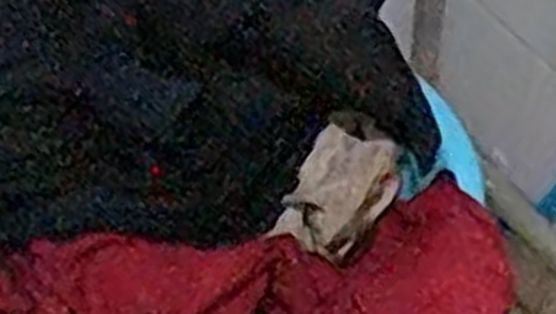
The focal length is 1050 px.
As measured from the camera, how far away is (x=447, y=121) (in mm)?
626

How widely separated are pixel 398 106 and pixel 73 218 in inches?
8.07

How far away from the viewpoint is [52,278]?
575 mm

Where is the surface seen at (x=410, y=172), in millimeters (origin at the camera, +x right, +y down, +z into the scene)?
(76, 9, 613)

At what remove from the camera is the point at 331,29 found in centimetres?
63.6

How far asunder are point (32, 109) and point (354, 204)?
0.188 meters

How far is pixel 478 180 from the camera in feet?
1.990

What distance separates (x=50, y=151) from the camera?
58.6 centimetres

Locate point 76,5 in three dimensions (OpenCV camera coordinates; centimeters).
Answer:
(-11.5, -8.6, 59.1)

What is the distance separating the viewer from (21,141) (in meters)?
0.581

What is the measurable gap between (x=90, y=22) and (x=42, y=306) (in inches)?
6.34

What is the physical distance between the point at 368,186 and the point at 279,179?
0.063 meters

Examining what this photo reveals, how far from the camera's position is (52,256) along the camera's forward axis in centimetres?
58.0

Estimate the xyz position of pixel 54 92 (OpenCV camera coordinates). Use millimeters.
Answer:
(-127, -37, 588)

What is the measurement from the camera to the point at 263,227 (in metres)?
0.619

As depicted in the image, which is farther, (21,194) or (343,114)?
(343,114)

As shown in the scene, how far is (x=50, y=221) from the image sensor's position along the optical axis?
58.1cm

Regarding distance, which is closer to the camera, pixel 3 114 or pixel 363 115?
pixel 3 114

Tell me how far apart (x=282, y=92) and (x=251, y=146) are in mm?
38

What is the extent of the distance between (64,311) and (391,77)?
238 mm

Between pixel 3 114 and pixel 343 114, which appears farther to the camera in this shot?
pixel 343 114
